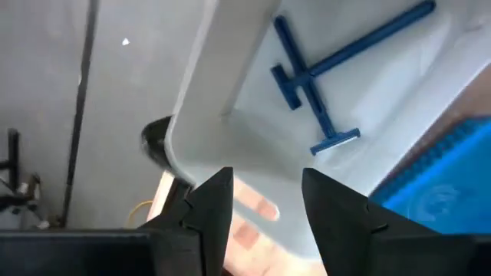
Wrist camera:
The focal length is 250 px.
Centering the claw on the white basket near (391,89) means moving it 9cm to the right and 3cm up.
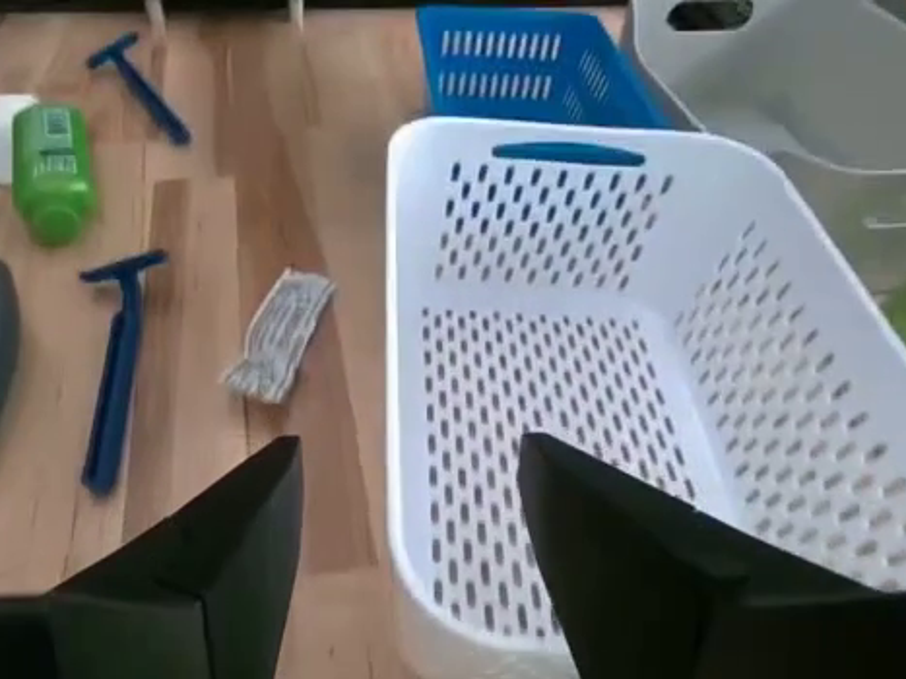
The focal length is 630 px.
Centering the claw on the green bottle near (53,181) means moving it 16cm to the left and 2cm up.
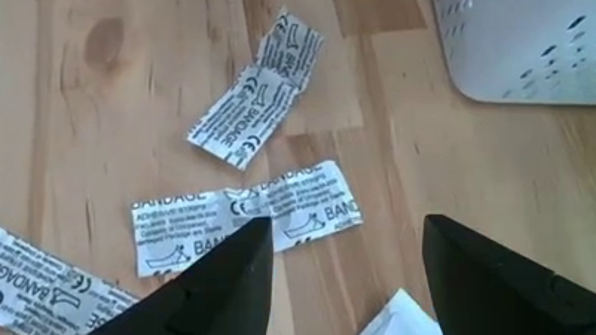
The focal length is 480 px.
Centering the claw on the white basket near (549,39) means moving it 7cm to the right and 3cm up.
